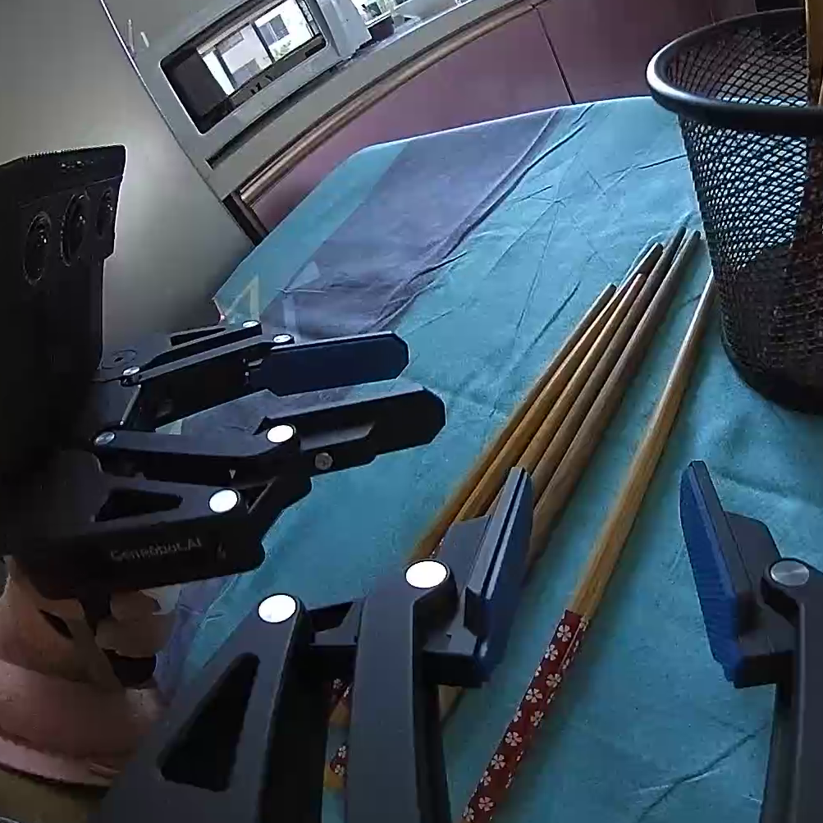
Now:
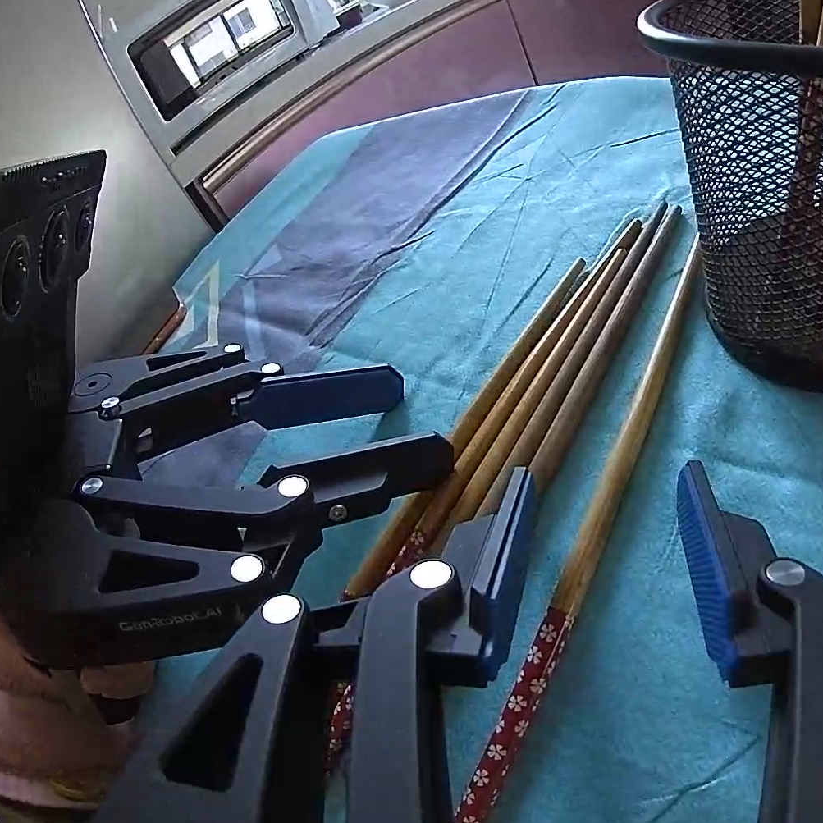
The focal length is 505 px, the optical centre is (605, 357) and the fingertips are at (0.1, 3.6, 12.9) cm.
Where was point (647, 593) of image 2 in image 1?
[656, 602]
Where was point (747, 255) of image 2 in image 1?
[756, 287]
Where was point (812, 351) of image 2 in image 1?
[817, 378]
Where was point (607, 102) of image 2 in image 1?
[634, 122]
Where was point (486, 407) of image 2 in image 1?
[514, 424]
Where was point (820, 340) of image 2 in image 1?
out of view
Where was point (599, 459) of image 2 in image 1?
[616, 475]
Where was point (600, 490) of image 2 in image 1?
[616, 504]
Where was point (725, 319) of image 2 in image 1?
[737, 346]
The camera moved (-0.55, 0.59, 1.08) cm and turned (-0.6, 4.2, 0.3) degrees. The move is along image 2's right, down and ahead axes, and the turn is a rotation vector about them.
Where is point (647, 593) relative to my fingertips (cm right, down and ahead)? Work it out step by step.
In image 1: (656, 602)
Lens distortion: noticeable, but triangulation still works here
Corrected for the turn = (656, 602) rotated by (0.6, -4.2, -0.3) degrees = (620, 594)
Parallax in x = 620 − 647 = -27 px
Pixels from centre = 620 − 605 = 15 px
Depth = (focal length × move right − pixels from centre × move ahead) / parallax = (505 × (-0.55) − 15 × 1.08) / (-27) = (-277.75 − 16.2) / (-27) = -293.95 / (-27) = 10.9 cm
Right of the camera ≈ 1.0 cm
Down from the camera ≈ 5.5 cm
From the fingertips = (right, down, depth) − fingertips = (1.0, 5.5, 10.9) − (0.1, 3.6, 12.9) = (0.9, 1.9, -2.0) cm
Is that point where the fingertips would close? maybe
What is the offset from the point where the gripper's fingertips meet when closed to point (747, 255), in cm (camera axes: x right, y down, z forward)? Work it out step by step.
In image 1: (756, 287)
Lens distortion: small
Corrected for the turn = (756, 287) rotated by (0.6, -4.2, -0.3) degrees = (716, 282)
Parallax in x = 716 − 747 = -31 px
Pixels from centre = 716 − 605 = 111 px
Depth = (focal length × move right − pixels from centre × move ahead) / parallax = (505 × (-0.55) − 111 × 1.08) / (-31) = (-277.75 − 119.88) / (-31) = -397.63 / (-31) = 12.8 cm
Right of the camera ≈ 3.8 cm
Down from the camera ≈ -2.7 cm
From the fingertips = (right, down, depth) − fingertips = (3.8, -2.7, 12.8) − (0.1, 3.6, 12.9) = (3.7, -6.3, -0.1) cm
Is that point where the fingertips would close? no
